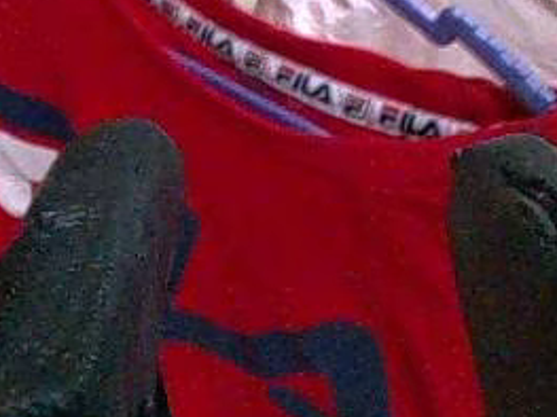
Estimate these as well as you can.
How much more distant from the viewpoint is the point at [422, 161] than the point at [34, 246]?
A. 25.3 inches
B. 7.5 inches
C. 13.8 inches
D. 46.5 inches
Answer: B
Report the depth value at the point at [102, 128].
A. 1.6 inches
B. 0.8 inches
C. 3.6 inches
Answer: C
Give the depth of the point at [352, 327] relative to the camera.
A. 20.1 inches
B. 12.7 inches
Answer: B
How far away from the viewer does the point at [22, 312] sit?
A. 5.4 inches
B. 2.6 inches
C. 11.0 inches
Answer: B
